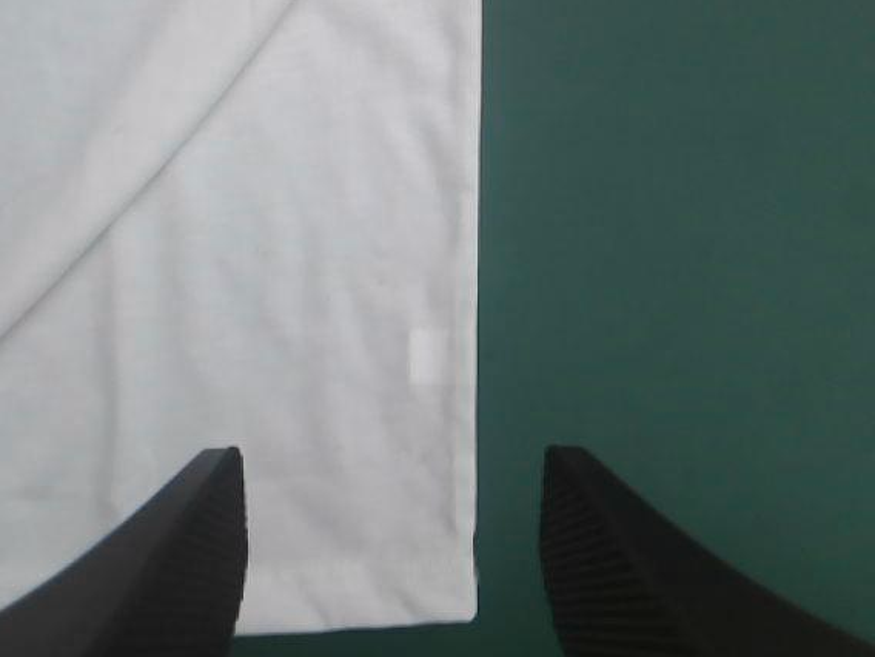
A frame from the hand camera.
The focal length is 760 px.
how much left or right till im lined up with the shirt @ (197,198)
Left: 6.5 centimeters
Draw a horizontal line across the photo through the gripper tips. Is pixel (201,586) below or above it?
Below
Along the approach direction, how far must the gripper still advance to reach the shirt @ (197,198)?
15.7 centimeters
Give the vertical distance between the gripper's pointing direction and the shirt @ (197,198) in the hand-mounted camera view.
Up: 1.3 centimeters
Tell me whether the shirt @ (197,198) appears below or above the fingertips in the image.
Above
